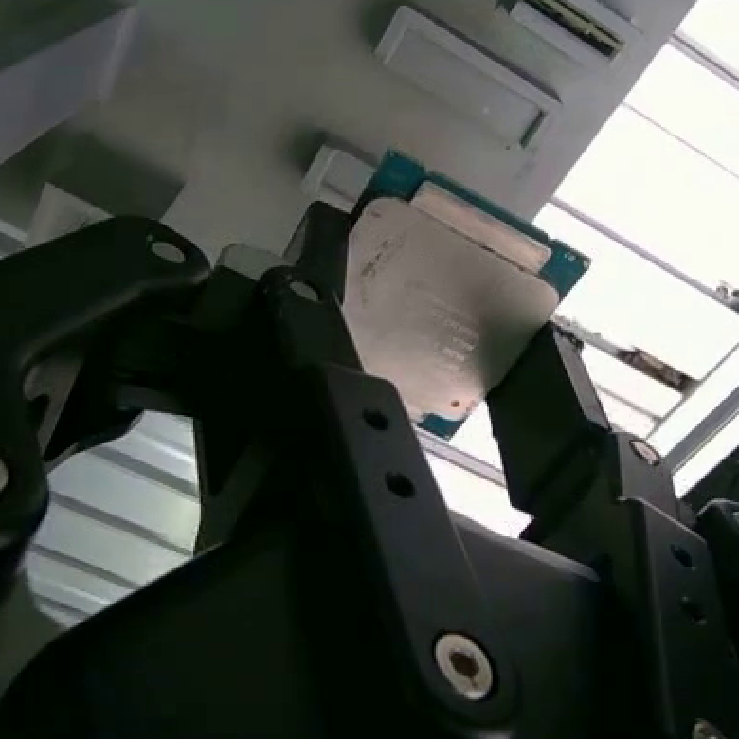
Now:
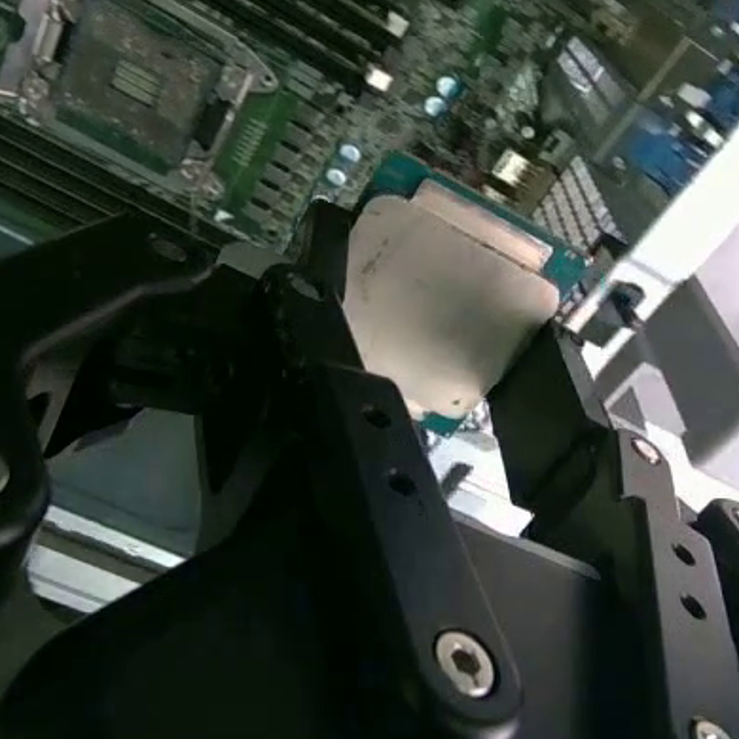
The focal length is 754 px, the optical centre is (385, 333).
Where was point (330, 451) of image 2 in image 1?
on the gripper
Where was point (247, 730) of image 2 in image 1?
on the gripper
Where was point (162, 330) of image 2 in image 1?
on the gripper
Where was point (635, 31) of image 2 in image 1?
out of view
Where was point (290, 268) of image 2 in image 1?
on the gripper
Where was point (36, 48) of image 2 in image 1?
out of view
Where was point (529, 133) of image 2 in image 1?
out of view
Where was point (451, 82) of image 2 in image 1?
out of view
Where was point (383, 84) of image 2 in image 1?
out of view
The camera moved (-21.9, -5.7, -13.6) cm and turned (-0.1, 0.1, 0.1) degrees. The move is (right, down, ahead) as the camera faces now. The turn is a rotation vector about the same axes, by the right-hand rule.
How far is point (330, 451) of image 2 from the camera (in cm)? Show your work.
In image 1: it moves with the camera, so can't triangulate
Depth ≈ 8.1 cm
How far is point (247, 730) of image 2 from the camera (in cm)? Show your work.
In image 1: it moves with the camera, so can't triangulate
Depth ≈ 5.9 cm
